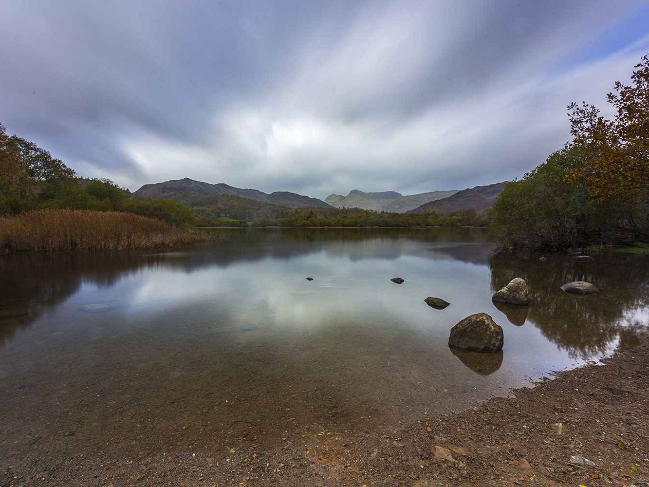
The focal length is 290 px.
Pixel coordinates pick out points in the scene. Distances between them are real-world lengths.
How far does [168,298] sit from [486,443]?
1074 centimetres

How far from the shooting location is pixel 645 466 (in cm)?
308

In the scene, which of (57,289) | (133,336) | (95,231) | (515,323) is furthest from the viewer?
(95,231)

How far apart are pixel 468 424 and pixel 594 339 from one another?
230 inches

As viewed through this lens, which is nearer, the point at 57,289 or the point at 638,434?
the point at 638,434

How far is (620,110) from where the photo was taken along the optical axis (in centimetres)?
871

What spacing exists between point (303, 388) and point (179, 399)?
1938mm

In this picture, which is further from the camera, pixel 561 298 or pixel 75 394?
pixel 561 298

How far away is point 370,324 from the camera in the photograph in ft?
27.1

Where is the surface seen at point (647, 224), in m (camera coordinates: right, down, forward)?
(31.92, -1.87, 29.99)

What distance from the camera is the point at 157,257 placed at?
74.2 ft

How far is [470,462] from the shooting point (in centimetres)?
319

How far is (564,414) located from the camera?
4.15 meters

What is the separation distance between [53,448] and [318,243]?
126 feet

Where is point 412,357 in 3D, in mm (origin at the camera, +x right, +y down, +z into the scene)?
(1837, 2405, 6156)

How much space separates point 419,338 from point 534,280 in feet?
39.6

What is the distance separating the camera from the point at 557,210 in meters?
28.3

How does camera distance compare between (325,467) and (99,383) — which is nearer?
(325,467)

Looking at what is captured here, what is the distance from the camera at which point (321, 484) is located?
287cm

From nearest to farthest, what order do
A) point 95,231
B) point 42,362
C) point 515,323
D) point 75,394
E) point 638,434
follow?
point 638,434 → point 75,394 → point 42,362 → point 515,323 → point 95,231

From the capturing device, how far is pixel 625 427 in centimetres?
380

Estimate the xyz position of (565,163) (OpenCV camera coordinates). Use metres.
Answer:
(23.26, -7.75, 29.04)

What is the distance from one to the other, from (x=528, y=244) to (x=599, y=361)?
3034cm
